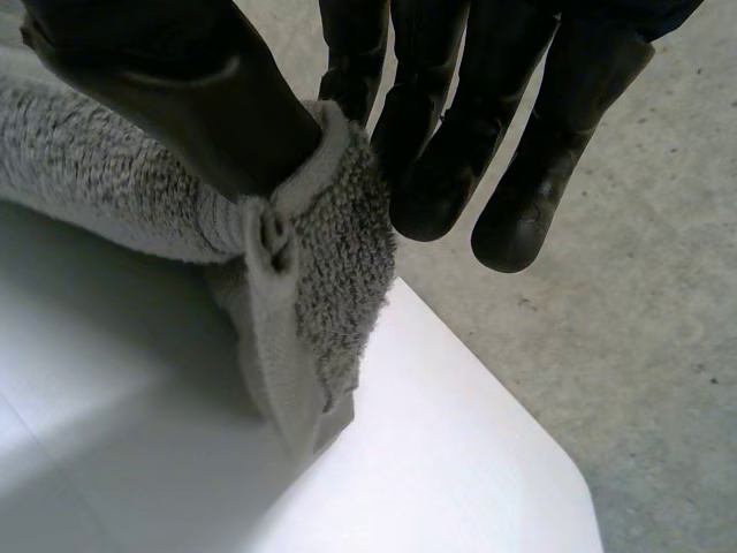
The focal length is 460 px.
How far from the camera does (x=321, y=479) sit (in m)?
0.271

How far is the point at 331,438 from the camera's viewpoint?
304 millimetres

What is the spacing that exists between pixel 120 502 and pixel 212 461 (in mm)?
50

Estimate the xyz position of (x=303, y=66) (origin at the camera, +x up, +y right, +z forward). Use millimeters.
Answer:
(316, -93, 692)

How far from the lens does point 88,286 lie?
265 millimetres

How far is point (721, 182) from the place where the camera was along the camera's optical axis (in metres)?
0.541

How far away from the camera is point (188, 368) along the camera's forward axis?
10.51 inches

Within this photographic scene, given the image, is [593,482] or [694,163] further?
[593,482]

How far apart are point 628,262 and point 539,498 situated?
320 millimetres

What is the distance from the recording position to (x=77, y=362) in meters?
0.223

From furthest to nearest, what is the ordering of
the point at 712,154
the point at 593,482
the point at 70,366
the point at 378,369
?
the point at 593,482
the point at 712,154
the point at 378,369
the point at 70,366

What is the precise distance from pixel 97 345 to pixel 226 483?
3.91 inches

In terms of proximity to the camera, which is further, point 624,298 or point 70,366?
point 624,298

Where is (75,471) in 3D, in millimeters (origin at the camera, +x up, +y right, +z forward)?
(-81, -118, 183)

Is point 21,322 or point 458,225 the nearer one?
point 21,322

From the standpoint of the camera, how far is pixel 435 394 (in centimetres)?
47.4

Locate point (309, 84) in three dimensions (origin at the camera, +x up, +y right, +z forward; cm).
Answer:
(28.8, -8.5, 69.4)

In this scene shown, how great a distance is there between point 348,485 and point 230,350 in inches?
4.52

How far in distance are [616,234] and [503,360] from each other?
0.751 ft

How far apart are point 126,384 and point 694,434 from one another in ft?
2.237

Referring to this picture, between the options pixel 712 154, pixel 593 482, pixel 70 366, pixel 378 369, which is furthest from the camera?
pixel 593 482

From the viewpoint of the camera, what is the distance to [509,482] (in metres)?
0.443

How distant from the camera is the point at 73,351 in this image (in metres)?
0.226
